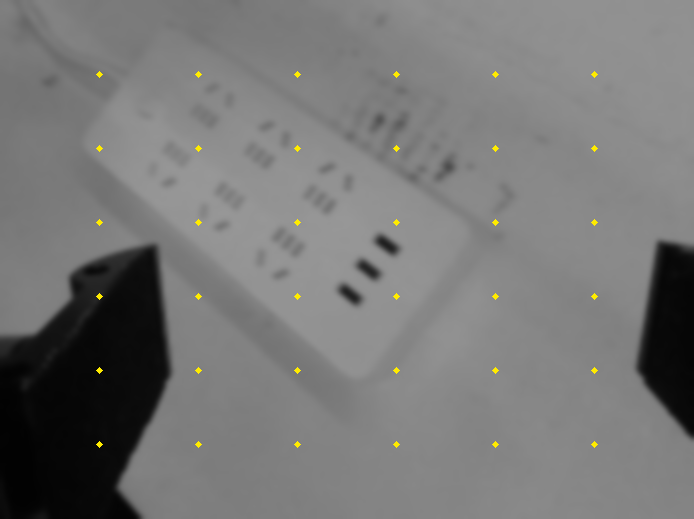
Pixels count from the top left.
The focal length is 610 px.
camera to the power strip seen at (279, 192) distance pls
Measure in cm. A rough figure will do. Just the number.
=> 30
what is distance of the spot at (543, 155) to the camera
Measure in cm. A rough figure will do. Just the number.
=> 29
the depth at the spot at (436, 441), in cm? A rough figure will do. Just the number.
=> 28
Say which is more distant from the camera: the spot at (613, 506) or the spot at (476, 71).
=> spot at (476, 71)
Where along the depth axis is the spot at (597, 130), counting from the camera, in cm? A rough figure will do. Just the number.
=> 29
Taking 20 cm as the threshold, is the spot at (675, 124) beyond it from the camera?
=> Yes.
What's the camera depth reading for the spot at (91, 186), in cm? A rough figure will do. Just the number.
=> 37
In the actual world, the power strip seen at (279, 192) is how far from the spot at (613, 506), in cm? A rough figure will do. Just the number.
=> 20
